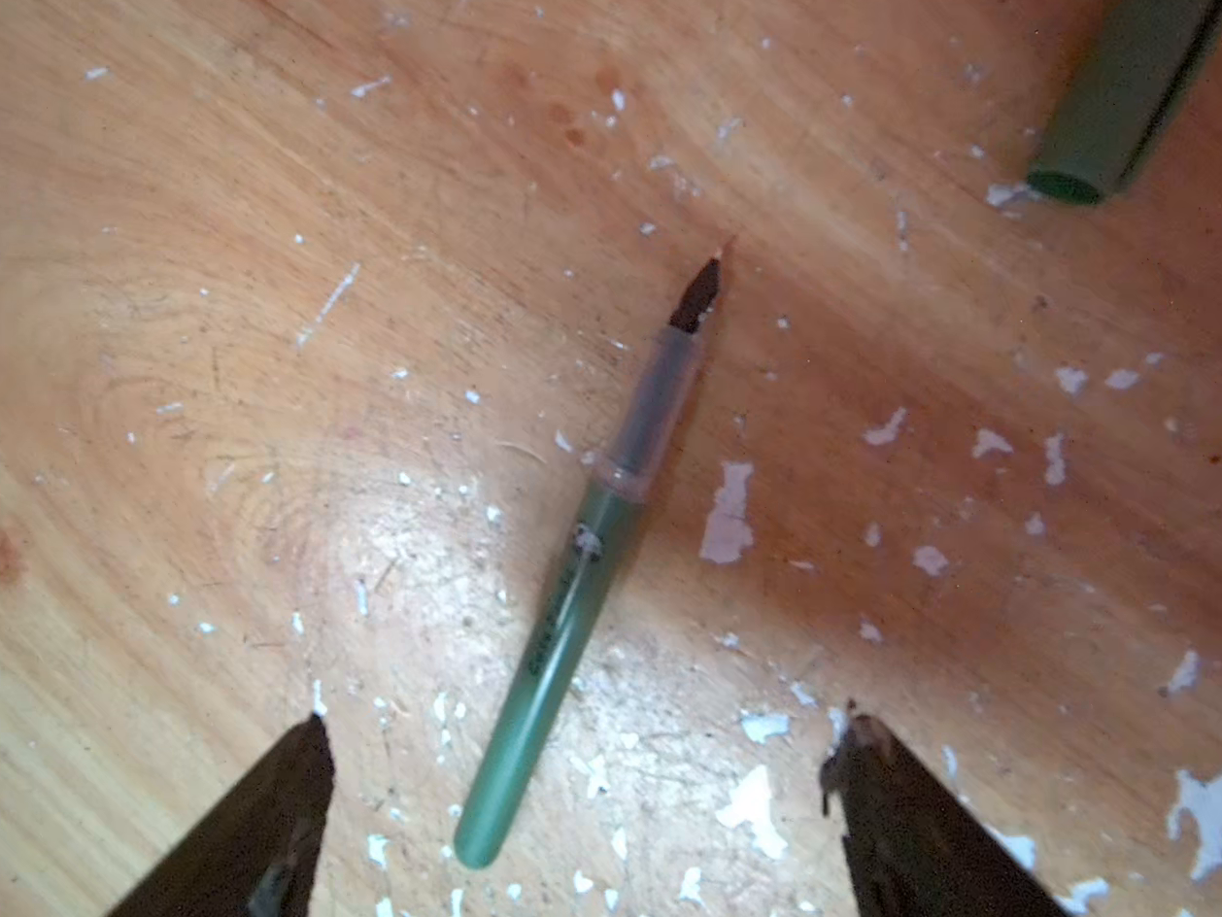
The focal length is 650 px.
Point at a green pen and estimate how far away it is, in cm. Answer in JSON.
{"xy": [629, 464], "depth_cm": 12.3}
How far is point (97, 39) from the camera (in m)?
0.148
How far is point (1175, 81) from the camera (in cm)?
10.7
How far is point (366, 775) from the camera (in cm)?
14.6
